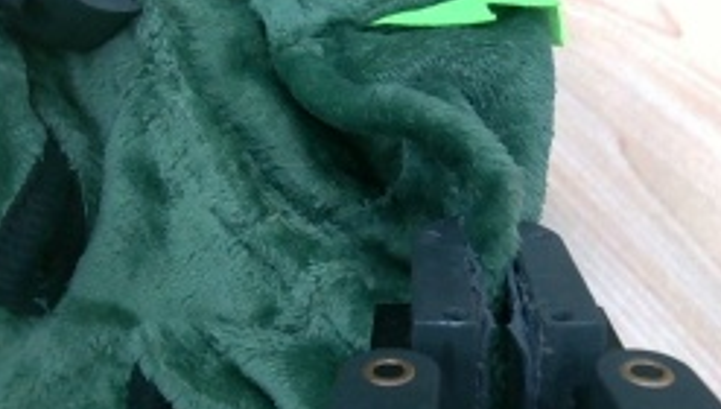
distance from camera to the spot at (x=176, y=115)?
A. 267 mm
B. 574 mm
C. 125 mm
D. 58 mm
C
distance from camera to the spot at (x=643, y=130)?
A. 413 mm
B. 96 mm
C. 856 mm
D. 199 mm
D
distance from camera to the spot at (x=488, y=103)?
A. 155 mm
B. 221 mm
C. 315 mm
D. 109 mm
D
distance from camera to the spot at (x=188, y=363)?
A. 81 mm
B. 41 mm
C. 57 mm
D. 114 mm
D
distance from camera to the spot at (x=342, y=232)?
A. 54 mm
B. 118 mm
B
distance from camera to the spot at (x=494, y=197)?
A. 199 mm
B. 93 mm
B
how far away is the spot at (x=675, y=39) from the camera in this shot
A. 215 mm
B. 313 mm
A
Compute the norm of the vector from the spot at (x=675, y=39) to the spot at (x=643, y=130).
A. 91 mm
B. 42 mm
B
